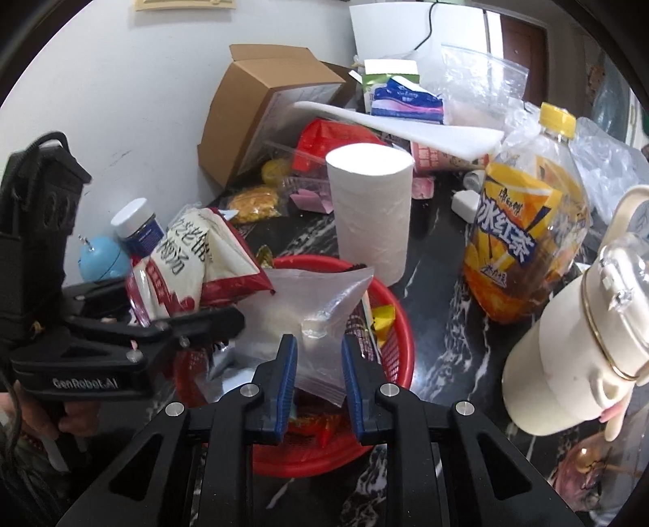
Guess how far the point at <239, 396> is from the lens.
71 millimetres
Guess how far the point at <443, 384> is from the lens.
178 millimetres
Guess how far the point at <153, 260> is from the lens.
121 millimetres
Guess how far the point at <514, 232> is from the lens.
142 millimetres
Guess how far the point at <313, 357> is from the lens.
126 millimetres
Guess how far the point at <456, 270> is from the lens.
252 millimetres
